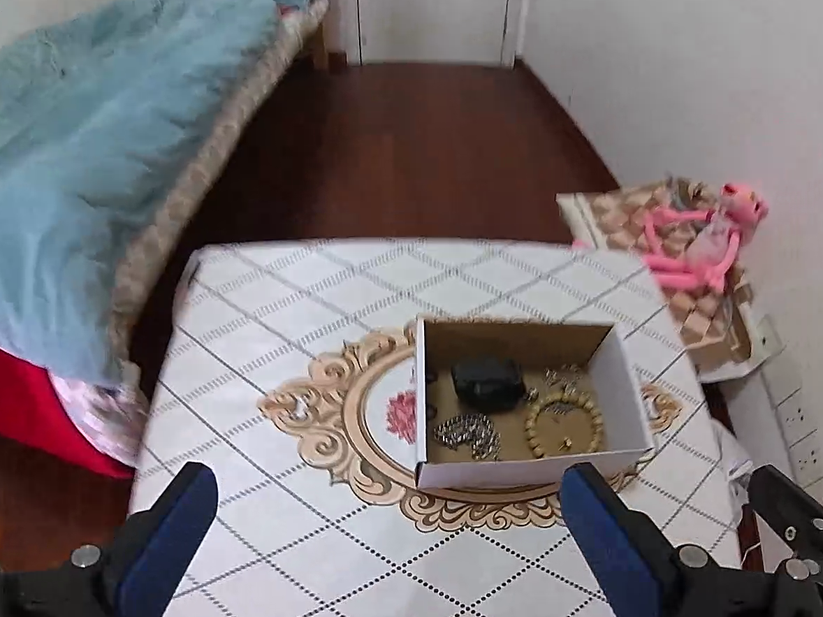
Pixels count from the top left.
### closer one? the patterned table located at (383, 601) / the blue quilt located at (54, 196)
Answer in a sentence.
Weighing the patterned table located at (383, 601) against the blue quilt located at (54, 196) for camera distance, the nearer is the patterned table.

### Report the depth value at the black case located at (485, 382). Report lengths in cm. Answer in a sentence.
From where the picture was taken, the black case located at (485, 382) is about 33.6 cm away.

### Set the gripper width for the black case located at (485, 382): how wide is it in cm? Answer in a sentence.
The real-world width of the black case located at (485, 382) is close to 5.9 cm.

